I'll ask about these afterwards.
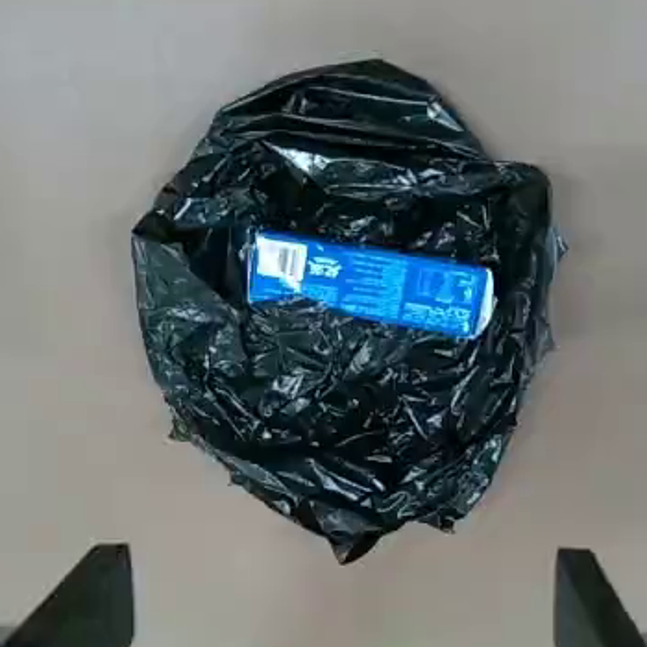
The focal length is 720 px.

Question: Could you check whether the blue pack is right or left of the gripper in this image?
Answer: right

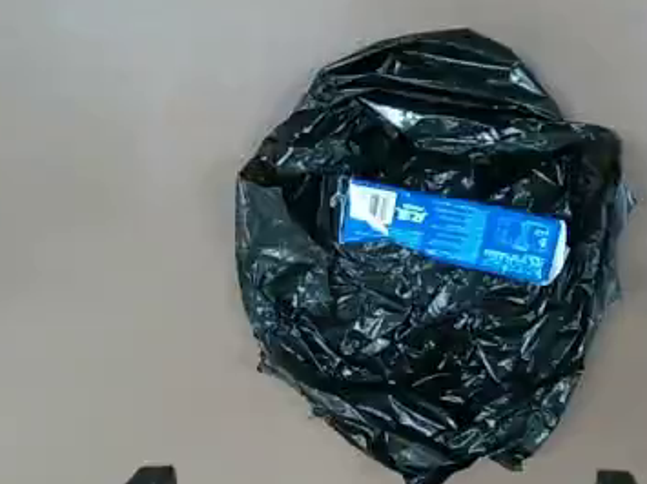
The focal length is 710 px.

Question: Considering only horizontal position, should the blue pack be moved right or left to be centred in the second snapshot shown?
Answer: left

